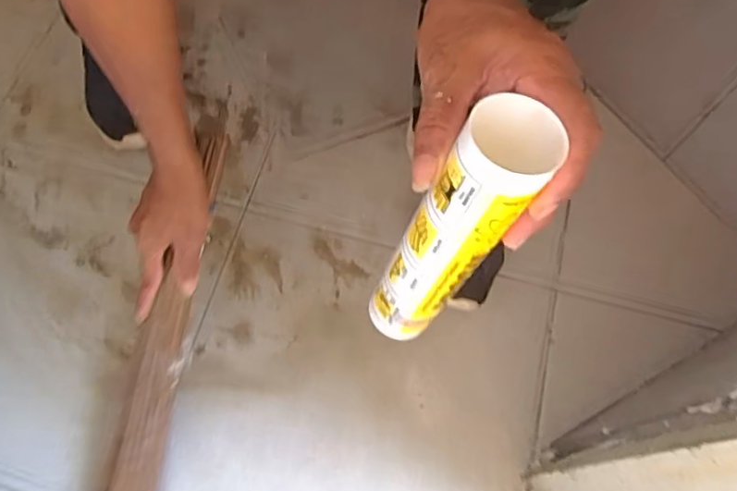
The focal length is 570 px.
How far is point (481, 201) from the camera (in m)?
0.341
